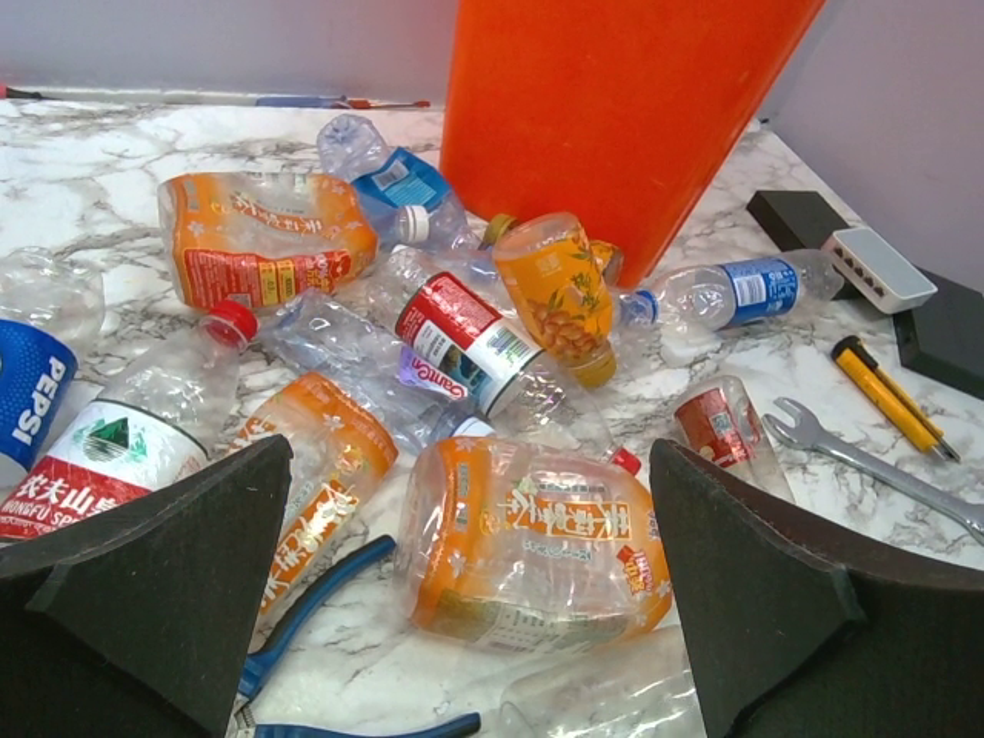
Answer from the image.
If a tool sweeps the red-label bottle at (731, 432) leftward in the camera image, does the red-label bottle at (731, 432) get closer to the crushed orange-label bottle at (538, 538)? yes
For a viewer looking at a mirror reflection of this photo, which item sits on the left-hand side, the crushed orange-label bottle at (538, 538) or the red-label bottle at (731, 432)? the red-label bottle
